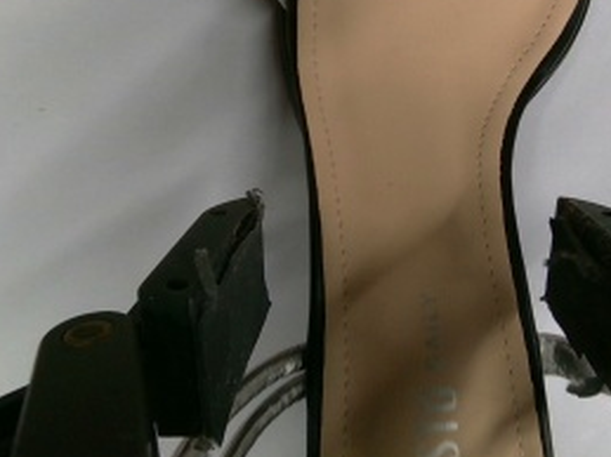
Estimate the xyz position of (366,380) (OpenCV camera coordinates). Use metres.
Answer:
(0.014, 0.033, 0.111)

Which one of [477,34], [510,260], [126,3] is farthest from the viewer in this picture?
[126,3]

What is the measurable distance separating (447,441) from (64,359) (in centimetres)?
7.9

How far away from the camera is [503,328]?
111mm

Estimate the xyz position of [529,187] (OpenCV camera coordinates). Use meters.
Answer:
(0.068, -0.013, 0.149)

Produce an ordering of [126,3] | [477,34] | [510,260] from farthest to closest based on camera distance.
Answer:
[126,3] → [477,34] → [510,260]

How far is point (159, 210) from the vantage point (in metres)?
0.149

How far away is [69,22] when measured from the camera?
0.145 metres

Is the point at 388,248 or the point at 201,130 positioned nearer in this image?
the point at 388,248

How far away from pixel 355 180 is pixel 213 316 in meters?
0.055

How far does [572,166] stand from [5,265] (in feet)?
0.544

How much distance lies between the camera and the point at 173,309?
0.071m

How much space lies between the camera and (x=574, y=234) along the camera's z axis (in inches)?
3.50

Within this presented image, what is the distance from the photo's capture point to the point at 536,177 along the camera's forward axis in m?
0.148

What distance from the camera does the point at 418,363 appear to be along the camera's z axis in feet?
0.363

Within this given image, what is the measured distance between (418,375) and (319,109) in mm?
66

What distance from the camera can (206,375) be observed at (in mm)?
74

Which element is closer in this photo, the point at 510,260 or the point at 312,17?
the point at 510,260

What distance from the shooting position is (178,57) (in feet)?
0.479

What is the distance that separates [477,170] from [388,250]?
29 millimetres

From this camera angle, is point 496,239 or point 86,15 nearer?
point 496,239

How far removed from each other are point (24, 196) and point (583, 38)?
0.169m

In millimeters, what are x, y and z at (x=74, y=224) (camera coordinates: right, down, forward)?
(-63, -1, 149)
